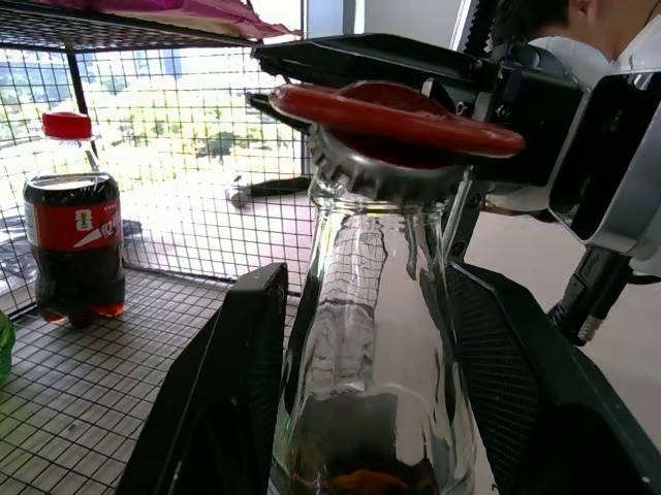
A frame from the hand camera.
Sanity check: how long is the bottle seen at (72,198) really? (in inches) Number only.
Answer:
6.3
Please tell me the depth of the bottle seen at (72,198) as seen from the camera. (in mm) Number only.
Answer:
282
